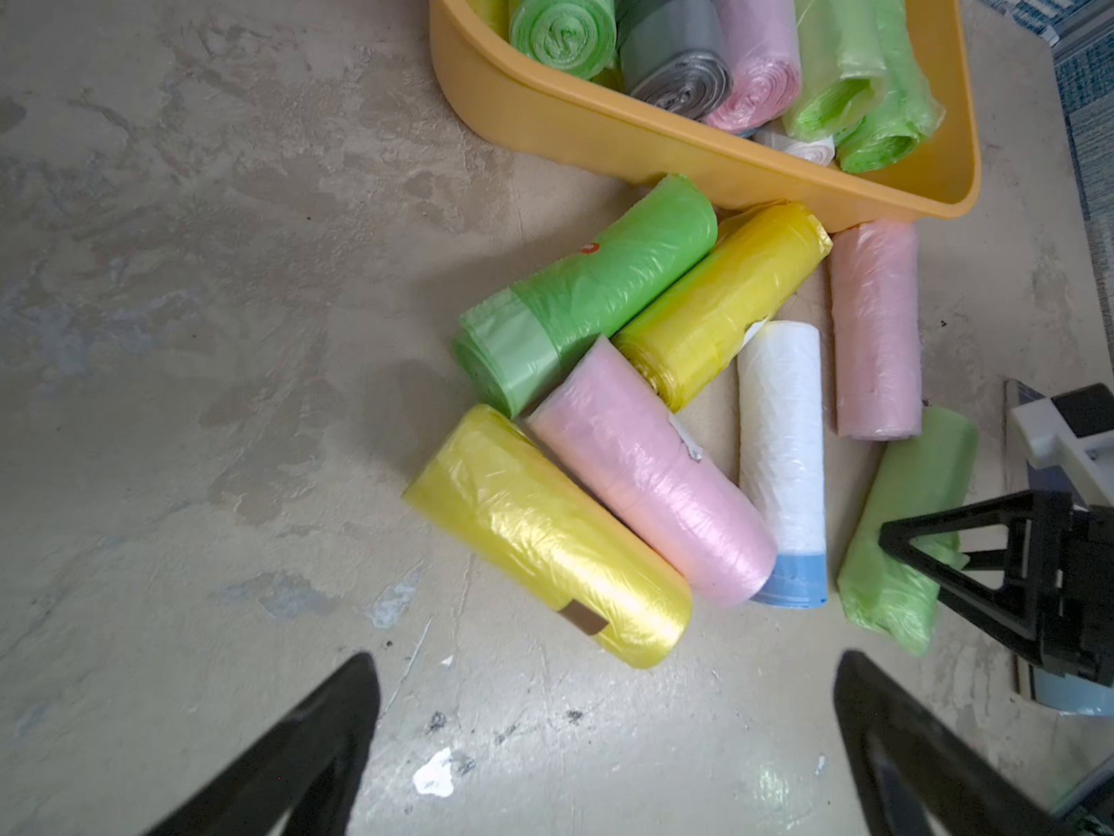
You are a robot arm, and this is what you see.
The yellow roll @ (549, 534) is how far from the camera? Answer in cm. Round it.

The depth is 18 cm.

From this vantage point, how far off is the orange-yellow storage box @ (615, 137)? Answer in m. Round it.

I'd say 0.21 m.

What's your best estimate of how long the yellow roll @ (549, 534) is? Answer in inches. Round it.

close to 5 in

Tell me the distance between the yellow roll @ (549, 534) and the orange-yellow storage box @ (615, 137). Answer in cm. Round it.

approx 16 cm

